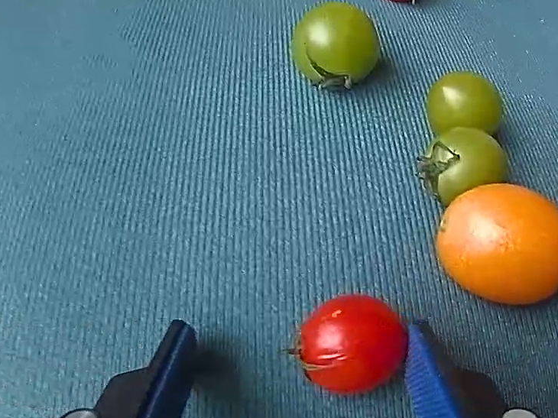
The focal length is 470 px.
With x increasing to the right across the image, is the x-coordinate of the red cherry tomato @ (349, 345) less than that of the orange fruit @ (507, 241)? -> Yes.
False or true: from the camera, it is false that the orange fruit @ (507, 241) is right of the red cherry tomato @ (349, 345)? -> False.
